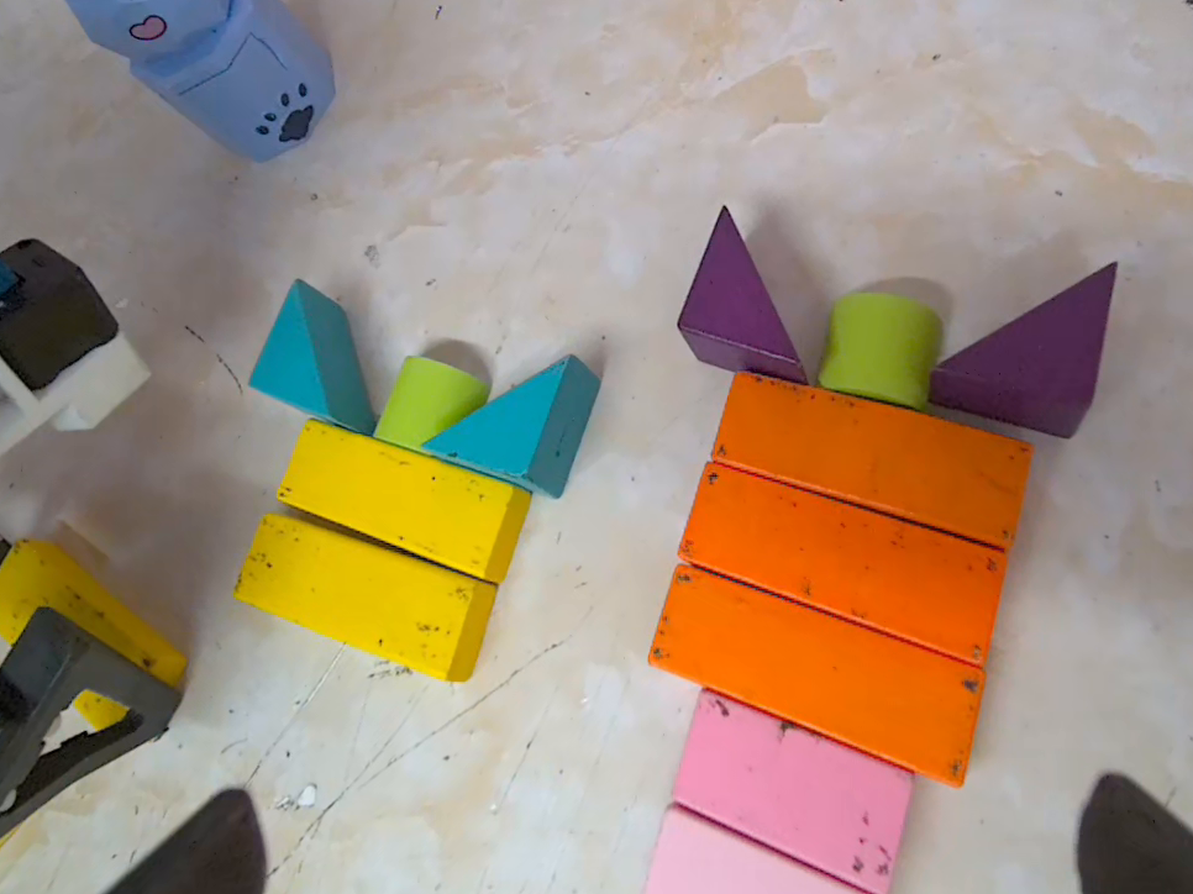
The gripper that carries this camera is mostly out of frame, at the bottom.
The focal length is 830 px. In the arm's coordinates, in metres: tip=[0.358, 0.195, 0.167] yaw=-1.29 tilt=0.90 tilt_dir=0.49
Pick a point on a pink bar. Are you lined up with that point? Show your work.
Pink bar: pixel (792, 789)
Where the gripper would land if lowered straight down: (797, 802)
Error right in the picture ≈ -0.001 m
Error up in the picture ≈ 0.003 m
Picture right, in the arm's axes = (cos(yaw), sin(yaw)) = (cos(-1.29), sin(-1.29)) = (0.277, -0.961)
Picture up, in the arm's axes = (-sin(yaw), cos(yaw)) = (0.961, 0.277)
Move = error right * picture right + error up * picture up = -0.001 * (0.277, -0.961) + 0.003 * (0.961, 0.277) = (0.003, 0.002) m
Goal = tip + move = (0.358, 0.195) + (0.003, 0.002) = (0.361, 0.197) m
Length of the move = sqrt(0.003^2 + 0.002^2) = 0.004 m
Lined up (within 0.02 m)? 0.004 < 0.02, so yes
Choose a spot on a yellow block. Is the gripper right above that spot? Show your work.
Yellow block: pixel (347, 588)
Where the gripper would land if lowered straight down: (797, 802)
Error right in the picture ≈ -0.145 m
Error up in the picture ≈ 0.059 m
Picture right, in the arm's axes = (cos(yaw), sin(yaw)) = (cos(-1.29), sin(-1.29)) = (0.277, -0.961)
Picture up, in the arm's axes = (-sin(yaw), cos(yaw)) = (0.961, 0.277)
Move = error right * picture right + error up * picture up = -0.145 * (0.277, -0.961) + 0.059 * (0.961, 0.277) = (0.017, 0.156) m
Goal = tip + move = (0.358, 0.195) + (0.017, 0.156) = (0.375, 0.351) m
Length of the move = sqrt(0.017^2 + 0.156^2) = 0.157 m
Lined up (within 0.02 m)? 0.157 >= 0.02, so no
